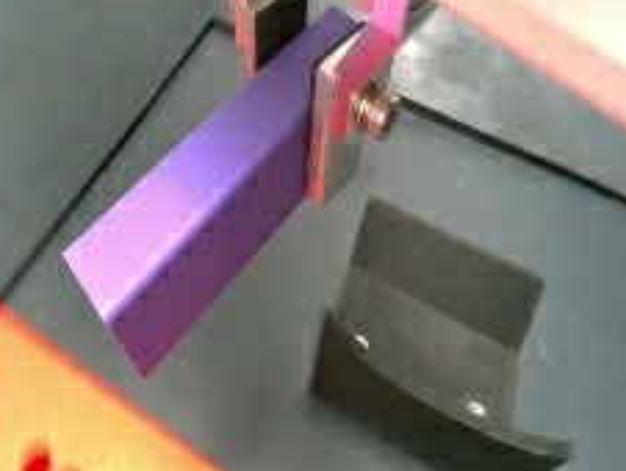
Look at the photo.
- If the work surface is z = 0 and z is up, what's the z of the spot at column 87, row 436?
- Relative to the work surface, the height of the spot at column 87, row 436 is 50 millimeters.
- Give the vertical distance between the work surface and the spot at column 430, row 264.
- The spot at column 430, row 264 is 23 millimeters above the work surface.
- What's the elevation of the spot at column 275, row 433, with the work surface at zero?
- Relative to the work surface, the height of the spot at column 275, row 433 is 0 millimeters.
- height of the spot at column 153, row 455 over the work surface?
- The spot at column 153, row 455 is 50 millimeters above the work surface.
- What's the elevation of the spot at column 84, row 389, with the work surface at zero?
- Relative to the work surface, the height of the spot at column 84, row 389 is 50 millimeters.
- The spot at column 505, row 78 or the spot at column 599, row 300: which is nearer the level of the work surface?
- The one that's lower is the spot at column 599, row 300.
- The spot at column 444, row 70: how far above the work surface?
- The spot at column 444, row 70 is 29 millimeters above the work surface.
